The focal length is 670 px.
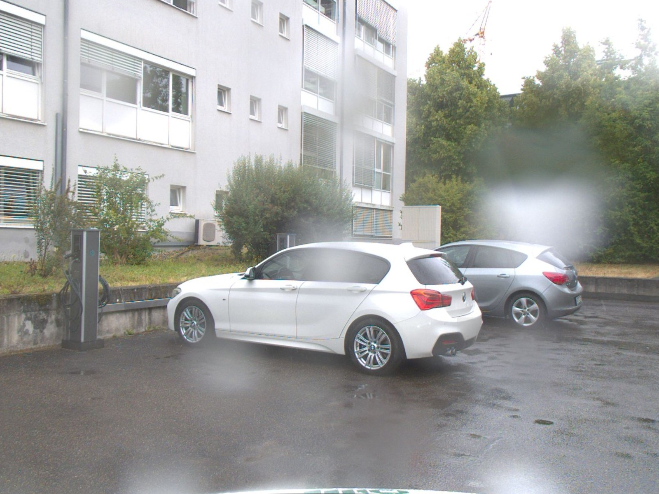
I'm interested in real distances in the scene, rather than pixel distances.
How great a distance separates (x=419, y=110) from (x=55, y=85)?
3167cm

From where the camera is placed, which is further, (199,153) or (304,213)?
(199,153)

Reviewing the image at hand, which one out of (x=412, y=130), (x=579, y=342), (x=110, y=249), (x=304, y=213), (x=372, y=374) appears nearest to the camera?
(x=372, y=374)

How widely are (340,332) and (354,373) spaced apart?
48cm

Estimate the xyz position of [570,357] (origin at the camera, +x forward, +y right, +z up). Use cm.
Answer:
(883, 318, -139)

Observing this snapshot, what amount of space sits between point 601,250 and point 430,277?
61.0ft

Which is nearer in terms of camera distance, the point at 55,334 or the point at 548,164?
the point at 55,334

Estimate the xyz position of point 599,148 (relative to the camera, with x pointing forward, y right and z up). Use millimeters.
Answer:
(26636, 10744, 3732)

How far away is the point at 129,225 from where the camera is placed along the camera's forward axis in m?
14.0

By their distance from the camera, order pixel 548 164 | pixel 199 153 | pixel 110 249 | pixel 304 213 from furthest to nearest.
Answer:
1. pixel 548 164
2. pixel 199 153
3. pixel 304 213
4. pixel 110 249

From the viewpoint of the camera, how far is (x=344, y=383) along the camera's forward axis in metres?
7.64

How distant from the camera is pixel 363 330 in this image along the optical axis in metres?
7.55

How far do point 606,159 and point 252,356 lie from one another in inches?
783

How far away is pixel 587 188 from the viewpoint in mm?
24096

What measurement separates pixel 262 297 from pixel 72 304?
7.93 feet

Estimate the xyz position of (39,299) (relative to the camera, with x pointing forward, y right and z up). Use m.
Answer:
(8.29, -3.64, -0.62)

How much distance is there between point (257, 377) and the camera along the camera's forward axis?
7.27 m

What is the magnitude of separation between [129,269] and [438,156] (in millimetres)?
29045

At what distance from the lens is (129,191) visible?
46.1 feet

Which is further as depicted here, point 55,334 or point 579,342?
point 579,342

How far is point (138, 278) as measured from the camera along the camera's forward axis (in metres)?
11.3

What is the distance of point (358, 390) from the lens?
293 inches

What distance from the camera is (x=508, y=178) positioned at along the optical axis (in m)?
42.8
